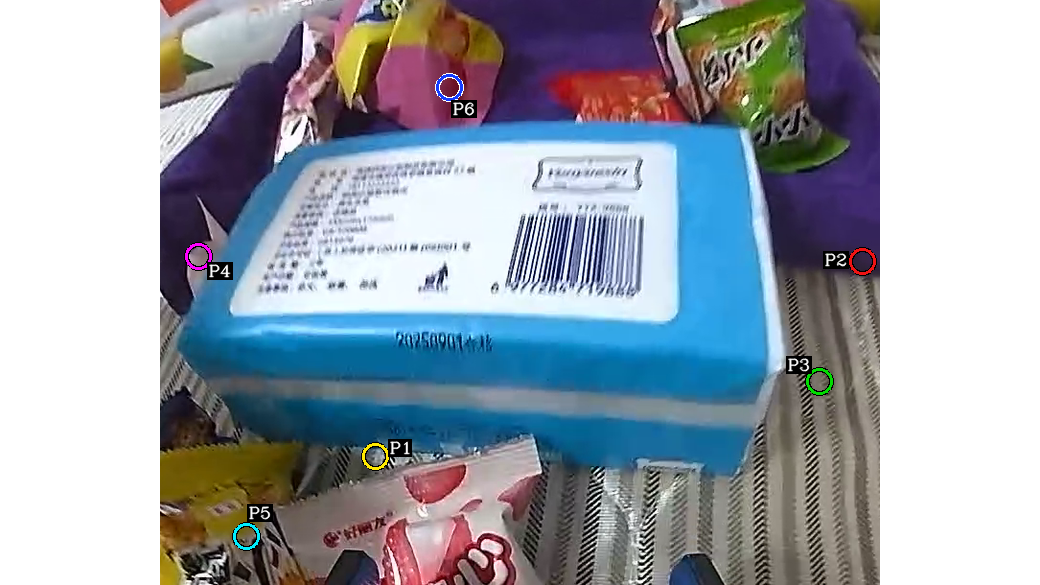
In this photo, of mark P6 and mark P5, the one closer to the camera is mark P5.
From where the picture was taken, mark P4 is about 19.2 centimeters away.
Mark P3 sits 16.7 centimeters from the camera.
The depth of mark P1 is 17.3 centimeters.
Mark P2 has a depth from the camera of 18.5 centimeters.
